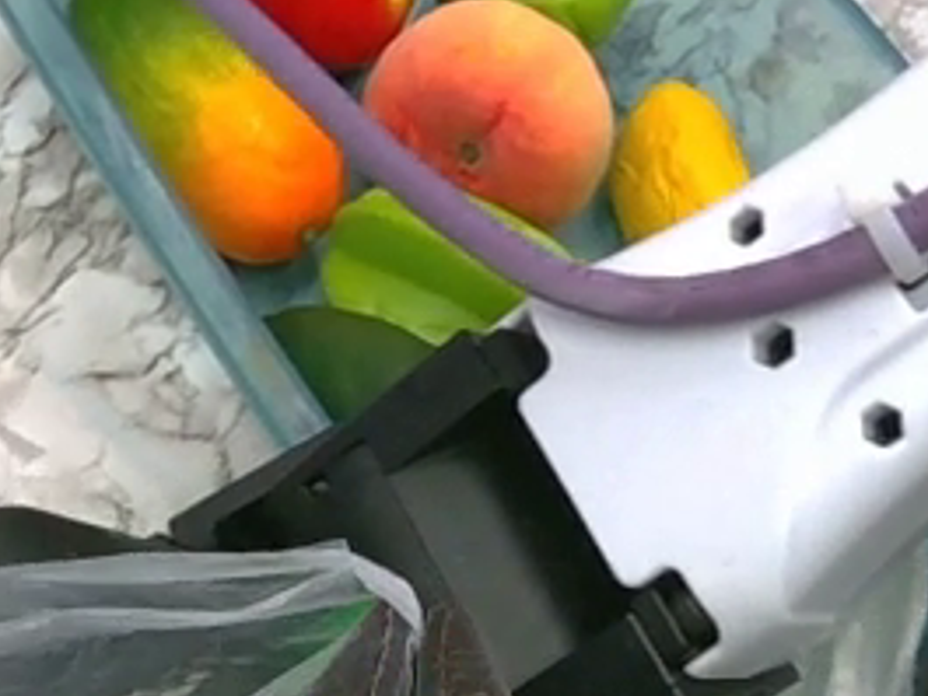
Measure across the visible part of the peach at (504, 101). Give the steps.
Real size ≈ 7.6 cm
Endpoints: (404, 35), (605, 169)
Size in the image = √((605 − 404)² + (169 − 35)²) = 242 px
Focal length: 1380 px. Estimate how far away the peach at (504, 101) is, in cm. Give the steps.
Distance = focal length × real size ÷ size in the image = 1380 × 7.6 ÷ 242 = 43.3 cm
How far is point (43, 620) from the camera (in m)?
0.146
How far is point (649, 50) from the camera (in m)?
0.541
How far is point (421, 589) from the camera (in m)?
0.205
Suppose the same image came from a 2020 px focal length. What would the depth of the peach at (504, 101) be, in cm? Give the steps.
Distance = focal length × real size ÷ size in the image = 2020 × 7.6 ÷ 242 = 63.4 cm
